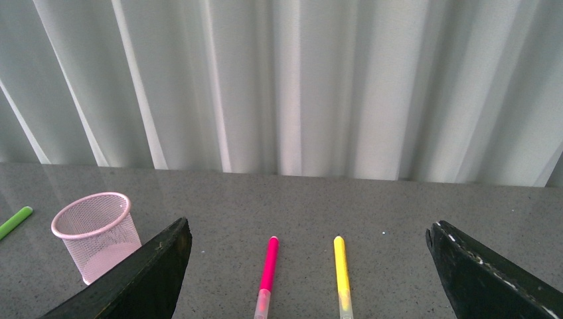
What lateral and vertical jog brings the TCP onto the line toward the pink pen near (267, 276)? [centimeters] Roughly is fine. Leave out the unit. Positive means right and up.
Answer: (-3, -26)
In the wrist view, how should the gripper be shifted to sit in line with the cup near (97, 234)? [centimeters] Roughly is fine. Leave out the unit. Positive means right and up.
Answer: (-21, -17)
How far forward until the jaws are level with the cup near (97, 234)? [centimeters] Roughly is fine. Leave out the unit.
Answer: 18
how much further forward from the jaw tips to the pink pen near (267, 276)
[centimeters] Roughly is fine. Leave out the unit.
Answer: 20
